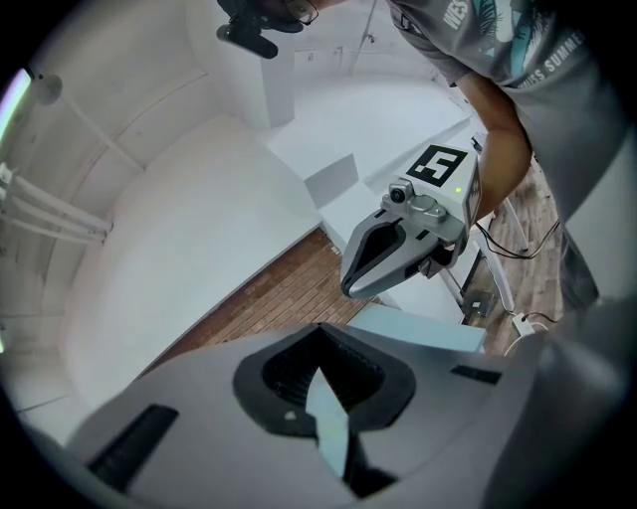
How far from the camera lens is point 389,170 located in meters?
1.09

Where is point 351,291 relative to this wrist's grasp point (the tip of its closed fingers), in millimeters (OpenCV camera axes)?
(22, -17, 25)

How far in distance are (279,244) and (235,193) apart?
0.51 metres

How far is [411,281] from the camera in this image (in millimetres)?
882

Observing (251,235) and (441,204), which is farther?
(251,235)

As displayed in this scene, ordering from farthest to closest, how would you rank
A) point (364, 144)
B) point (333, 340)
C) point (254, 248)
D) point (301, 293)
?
point (364, 144) > point (301, 293) > point (254, 248) > point (333, 340)

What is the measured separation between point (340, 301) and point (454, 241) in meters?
0.97

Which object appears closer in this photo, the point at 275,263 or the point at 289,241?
the point at 289,241

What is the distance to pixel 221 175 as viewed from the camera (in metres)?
0.97

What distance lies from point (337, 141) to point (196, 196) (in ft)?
3.62

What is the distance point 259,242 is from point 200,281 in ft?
1.55

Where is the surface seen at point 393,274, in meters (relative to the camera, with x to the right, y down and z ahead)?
(0.068, 0.020, 0.129)

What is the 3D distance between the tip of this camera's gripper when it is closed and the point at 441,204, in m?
0.15

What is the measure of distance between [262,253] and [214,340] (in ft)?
2.45

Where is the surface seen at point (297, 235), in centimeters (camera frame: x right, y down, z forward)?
(-14.1, -11.3, 93.7)

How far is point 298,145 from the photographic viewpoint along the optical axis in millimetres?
826

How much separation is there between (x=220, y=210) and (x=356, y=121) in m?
1.49

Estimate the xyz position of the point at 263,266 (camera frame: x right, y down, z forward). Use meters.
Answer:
(-0.344, 0.086, 0.885)

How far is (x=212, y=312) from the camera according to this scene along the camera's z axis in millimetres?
897

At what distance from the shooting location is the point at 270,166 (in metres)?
1.02

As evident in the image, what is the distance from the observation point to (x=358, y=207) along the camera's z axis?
95.1cm

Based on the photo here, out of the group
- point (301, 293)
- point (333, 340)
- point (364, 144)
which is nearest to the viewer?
point (333, 340)

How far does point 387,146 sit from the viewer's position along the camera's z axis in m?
1.15

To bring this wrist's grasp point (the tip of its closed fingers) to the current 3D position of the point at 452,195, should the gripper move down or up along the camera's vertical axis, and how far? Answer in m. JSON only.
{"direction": "up", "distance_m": 0.105}

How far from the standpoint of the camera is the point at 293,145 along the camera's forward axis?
0.82m

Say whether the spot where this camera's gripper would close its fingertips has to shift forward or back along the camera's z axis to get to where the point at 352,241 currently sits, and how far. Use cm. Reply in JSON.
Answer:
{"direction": "forward", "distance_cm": 6.4}

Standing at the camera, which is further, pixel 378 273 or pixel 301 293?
pixel 301 293
